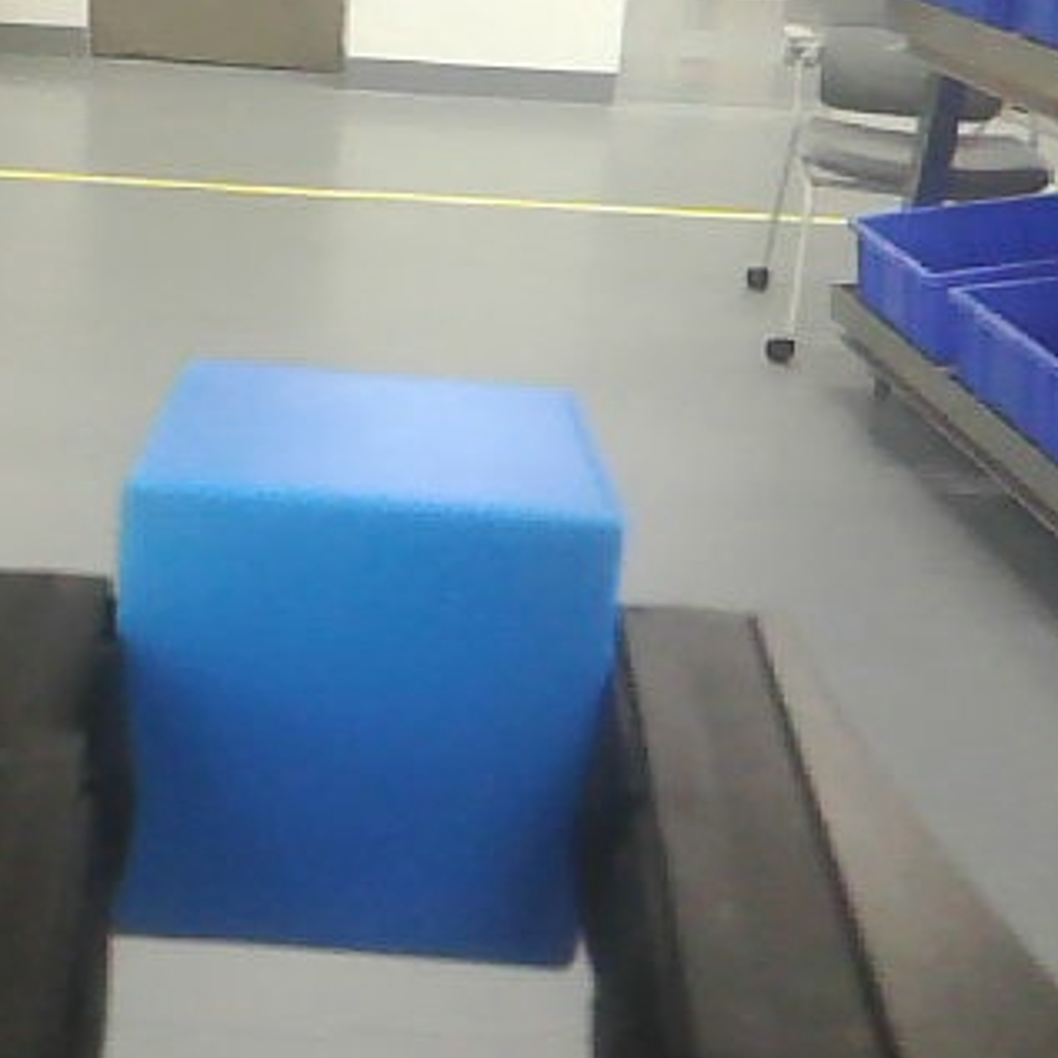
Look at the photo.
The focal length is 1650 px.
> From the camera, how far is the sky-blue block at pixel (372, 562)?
Roughly 10.2 cm
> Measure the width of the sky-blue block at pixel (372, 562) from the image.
Roughly 3.1 cm
